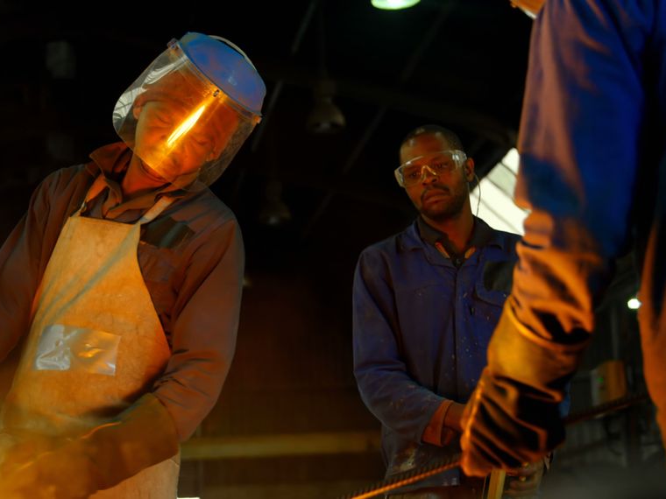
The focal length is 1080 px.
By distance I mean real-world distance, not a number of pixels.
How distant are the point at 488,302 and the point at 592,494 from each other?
8.75 ft

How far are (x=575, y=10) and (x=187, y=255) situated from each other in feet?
5.10

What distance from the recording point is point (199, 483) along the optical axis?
2031 cm

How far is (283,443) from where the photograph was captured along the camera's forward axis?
18.4 metres

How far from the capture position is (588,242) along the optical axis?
82.3 inches

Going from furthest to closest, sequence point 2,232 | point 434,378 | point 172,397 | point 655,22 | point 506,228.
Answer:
point 2,232 → point 506,228 → point 434,378 → point 172,397 → point 655,22

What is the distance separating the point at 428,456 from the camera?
3.57m

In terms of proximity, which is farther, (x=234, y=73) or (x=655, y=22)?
(x=234, y=73)

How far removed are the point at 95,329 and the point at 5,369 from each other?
437 mm

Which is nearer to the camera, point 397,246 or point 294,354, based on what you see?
point 397,246

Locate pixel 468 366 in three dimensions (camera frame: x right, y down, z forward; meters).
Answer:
(0.46, 0.40, 3.68)

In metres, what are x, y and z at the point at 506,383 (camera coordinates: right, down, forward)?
(0.37, 0.28, 2.29)

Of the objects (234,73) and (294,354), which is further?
(294,354)

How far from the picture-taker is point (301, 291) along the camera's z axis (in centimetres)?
2396

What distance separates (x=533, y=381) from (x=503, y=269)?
5.50ft

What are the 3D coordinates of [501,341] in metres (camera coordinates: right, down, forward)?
(0.36, 0.20, 2.28)

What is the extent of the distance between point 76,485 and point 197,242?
83 centimetres

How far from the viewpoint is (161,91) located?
350 cm

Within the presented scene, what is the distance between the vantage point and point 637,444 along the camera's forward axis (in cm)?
1463

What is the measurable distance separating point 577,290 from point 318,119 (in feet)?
32.9

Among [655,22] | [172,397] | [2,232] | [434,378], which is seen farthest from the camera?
[2,232]

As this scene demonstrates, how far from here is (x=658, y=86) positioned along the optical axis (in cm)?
213

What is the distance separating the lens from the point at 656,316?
2.05 m
